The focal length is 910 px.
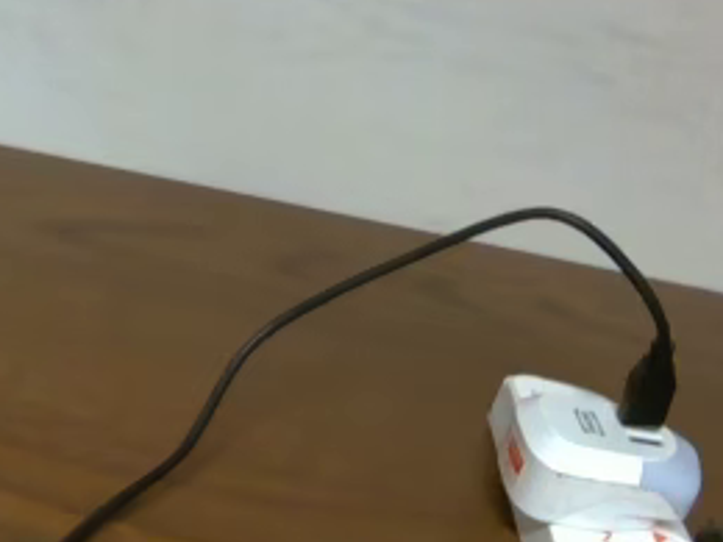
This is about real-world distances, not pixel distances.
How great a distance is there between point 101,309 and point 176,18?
215 millimetres

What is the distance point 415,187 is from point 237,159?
0.396ft

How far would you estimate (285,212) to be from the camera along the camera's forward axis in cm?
60.6

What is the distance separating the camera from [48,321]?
426mm

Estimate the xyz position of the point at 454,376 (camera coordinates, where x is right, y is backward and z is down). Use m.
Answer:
(0.046, -0.473, 0.055)

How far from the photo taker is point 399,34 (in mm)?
577

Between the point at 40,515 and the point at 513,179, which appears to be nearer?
the point at 40,515

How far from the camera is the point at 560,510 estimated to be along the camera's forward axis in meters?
0.34

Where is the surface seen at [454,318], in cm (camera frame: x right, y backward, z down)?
(5.1, -52.9, 2.8)

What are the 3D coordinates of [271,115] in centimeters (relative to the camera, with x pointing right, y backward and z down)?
(-6.1, -59.6, -10.1)

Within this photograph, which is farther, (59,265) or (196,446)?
(59,265)

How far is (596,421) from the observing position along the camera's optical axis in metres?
0.36

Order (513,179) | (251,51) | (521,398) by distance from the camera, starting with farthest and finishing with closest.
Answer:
1. (513,179)
2. (251,51)
3. (521,398)

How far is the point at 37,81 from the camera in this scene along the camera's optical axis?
0.58 meters

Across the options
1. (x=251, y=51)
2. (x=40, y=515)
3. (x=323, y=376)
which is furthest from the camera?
(x=251, y=51)

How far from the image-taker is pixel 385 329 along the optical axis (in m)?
0.50

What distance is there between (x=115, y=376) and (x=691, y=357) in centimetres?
34.0

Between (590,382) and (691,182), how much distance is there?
19.4 centimetres

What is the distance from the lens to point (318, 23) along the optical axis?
1.873 feet

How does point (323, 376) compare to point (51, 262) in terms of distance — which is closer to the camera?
point (323, 376)

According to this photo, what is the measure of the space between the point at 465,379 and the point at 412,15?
235 mm

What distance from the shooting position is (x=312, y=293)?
518mm

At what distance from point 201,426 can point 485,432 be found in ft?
0.45
